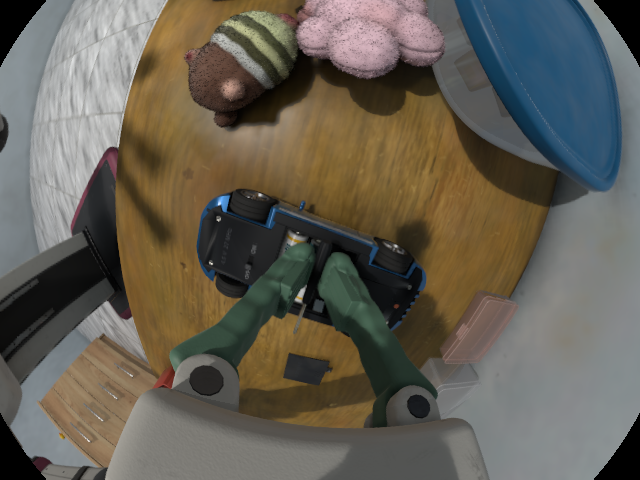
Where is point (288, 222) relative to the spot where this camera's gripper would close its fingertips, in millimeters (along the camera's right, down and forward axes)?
(-18, -28, 2)

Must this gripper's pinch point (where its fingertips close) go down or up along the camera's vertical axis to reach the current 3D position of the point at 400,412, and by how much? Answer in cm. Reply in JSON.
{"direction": "down", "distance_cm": 3.5}

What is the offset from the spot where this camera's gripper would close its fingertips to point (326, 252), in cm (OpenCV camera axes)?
(0.6, -1.0, -1.4)

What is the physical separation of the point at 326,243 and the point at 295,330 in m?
0.075

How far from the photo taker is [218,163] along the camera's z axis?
0.168 meters

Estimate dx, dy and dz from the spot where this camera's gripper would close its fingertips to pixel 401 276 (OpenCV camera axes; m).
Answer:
(0.060, 0.009, 0.014)

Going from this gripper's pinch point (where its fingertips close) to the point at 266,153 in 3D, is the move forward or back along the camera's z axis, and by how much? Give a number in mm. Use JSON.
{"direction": "forward", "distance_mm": 30}

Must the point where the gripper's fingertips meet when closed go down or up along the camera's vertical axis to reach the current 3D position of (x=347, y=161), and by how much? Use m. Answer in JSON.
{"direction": "up", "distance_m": 0.079}

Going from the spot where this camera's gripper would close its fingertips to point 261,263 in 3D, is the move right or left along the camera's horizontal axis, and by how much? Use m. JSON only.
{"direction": "left", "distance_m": 0.038}

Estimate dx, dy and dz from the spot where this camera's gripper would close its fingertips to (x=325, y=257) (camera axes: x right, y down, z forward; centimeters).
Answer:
(0.5, -0.7, -1.2)

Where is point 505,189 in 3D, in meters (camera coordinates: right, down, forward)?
(0.189, -0.052, 0.163)

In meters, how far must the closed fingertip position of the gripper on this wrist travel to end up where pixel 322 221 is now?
0.033

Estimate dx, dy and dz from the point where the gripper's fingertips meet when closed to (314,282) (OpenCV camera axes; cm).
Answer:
(-0.1, 0.8, -0.5)

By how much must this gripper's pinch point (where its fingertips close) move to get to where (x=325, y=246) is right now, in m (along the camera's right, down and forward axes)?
(0.005, -0.013, -0.015)

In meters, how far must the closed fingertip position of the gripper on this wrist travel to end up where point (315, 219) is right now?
0.033

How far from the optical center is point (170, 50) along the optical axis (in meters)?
0.125

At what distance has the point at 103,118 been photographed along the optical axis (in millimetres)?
470

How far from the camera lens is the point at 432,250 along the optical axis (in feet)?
0.618
